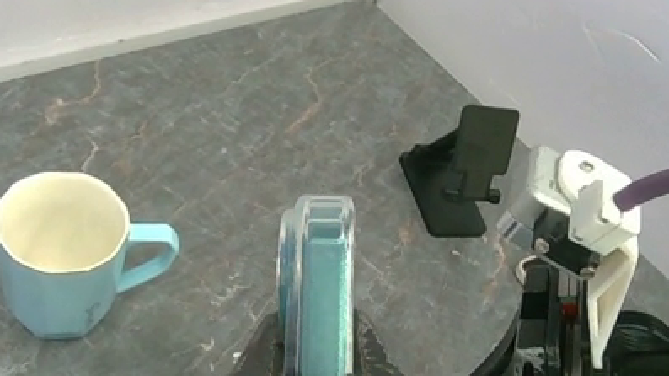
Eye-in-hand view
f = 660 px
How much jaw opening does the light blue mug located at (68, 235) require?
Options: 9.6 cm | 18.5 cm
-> 9.6 cm
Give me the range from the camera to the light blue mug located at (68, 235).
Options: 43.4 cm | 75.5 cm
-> 43.4 cm
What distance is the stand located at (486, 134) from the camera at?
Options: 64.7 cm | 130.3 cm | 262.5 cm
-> 64.7 cm
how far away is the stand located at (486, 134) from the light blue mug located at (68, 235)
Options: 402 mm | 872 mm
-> 402 mm
